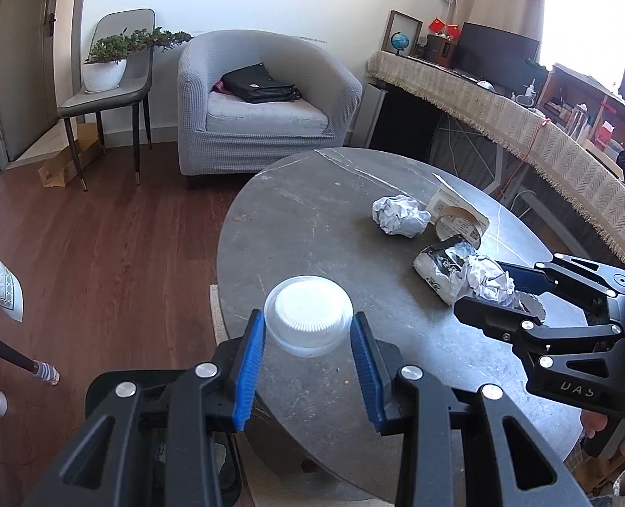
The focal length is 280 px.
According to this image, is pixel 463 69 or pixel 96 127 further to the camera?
pixel 463 69

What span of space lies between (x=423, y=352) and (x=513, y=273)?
86 mm

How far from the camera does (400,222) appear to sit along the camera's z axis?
0.789 feet

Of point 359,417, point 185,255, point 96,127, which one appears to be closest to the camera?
point 359,417

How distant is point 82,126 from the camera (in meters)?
1.071

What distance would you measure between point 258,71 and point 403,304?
4.410ft

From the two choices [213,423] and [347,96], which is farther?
[347,96]

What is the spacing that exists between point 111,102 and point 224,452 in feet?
4.030

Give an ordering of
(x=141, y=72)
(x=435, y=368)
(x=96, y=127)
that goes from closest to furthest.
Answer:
(x=435, y=368), (x=141, y=72), (x=96, y=127)

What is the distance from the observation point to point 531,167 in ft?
2.952

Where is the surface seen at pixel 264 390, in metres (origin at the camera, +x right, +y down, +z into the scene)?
(-0.027, 0.078, 0.143)

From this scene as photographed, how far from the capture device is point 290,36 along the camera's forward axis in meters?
1.136

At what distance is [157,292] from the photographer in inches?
28.83

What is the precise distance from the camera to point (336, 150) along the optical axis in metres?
0.394

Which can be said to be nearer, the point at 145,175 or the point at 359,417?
the point at 359,417

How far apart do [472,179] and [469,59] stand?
765 mm

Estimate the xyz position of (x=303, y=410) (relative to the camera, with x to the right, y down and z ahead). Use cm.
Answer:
(-0.5, 8.8, 13.9)

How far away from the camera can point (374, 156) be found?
1.351 ft

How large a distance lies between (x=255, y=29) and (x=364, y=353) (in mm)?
1612

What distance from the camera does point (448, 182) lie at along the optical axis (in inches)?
16.26

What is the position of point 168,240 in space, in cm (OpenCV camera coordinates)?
(-50.3, -4.5, 88.6)

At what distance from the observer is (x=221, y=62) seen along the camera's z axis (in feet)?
3.446

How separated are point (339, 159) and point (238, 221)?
19.9cm
